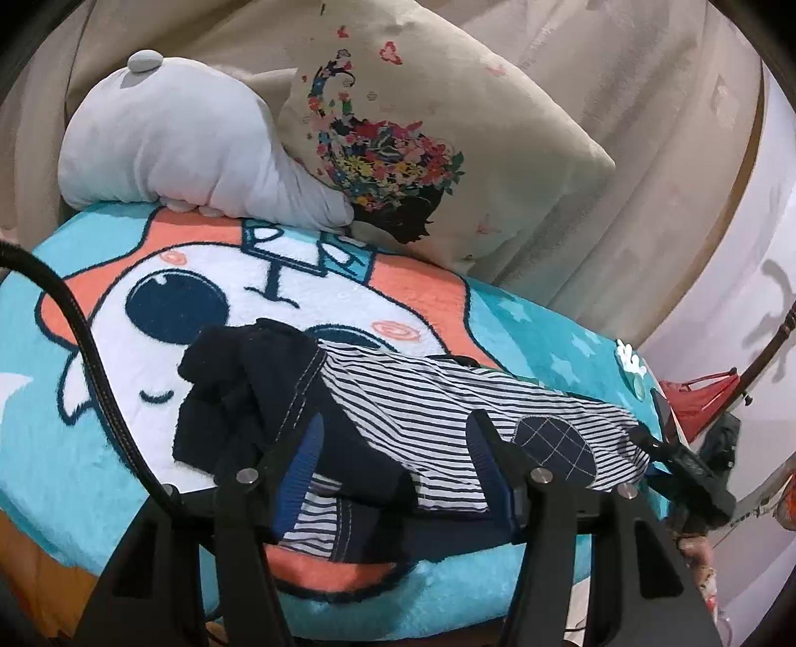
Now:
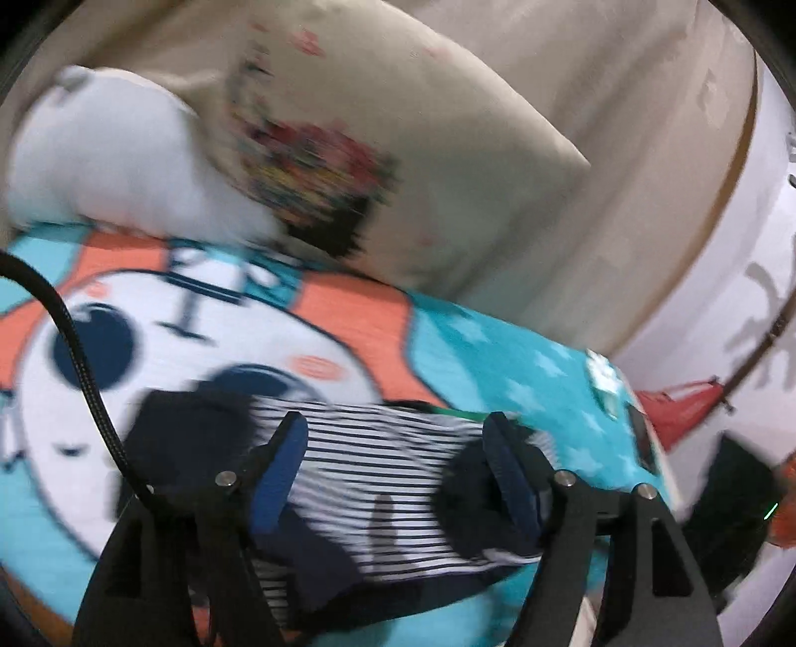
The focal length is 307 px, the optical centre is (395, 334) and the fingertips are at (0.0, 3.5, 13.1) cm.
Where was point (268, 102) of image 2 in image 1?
[351, 100]
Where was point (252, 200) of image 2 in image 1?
[326, 186]
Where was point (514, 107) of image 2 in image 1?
[556, 118]
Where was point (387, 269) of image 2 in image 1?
[445, 253]
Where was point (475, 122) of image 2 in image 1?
[526, 129]
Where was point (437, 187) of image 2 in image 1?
[494, 182]
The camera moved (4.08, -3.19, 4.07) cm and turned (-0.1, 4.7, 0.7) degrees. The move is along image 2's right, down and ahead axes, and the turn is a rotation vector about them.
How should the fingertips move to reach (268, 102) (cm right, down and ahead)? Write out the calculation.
In image 1: (351, 100)
Lens distortion: too large to triangulate
Depth by eye: about 18.2 cm
Right of the camera: about -10.5 cm
Down from the camera: about -19.1 cm
From the fingertips = (right, down, depth) - fingertips = (-10.5, -19.1, 18.2) - (0.0, 3.5, 13.1) = (-10.5, -22.6, 5.1) cm
If I closed now, would that point be between the fingertips? no
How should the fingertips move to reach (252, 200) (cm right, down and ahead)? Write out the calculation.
In image 1: (326, 186)
Lens distortion: too large to triangulate
Depth by eye: about 26.9 cm
Right of the camera: about -14.8 cm
Down from the camera: about -13.8 cm
From the fingertips = (right, down, depth) - fingertips = (-14.8, -13.8, 26.9) - (0.0, 3.5, 13.1) = (-14.8, -17.3, 13.8) cm
If I closed now, would that point be between the fingertips? no
